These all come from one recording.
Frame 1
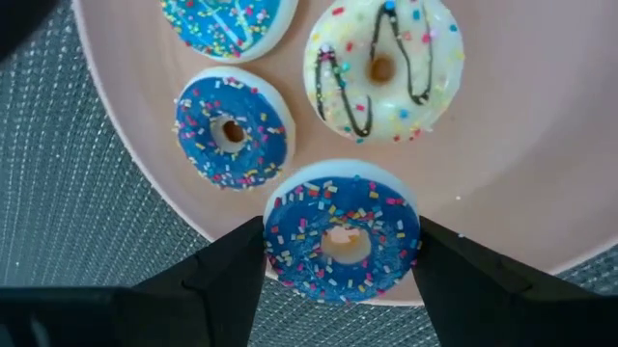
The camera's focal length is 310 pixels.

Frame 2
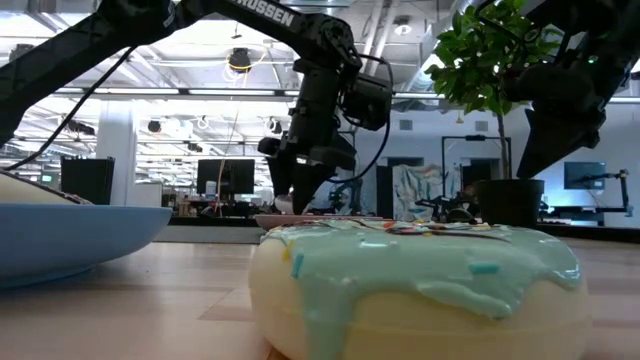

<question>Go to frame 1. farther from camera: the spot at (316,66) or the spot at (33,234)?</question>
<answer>spot at (33,234)</answer>
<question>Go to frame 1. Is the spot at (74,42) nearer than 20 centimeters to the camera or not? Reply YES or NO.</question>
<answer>YES</answer>
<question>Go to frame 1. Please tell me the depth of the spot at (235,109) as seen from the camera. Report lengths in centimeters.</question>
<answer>11.0</answer>
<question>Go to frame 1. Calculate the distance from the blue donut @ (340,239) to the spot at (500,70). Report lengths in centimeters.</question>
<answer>7.5</answer>
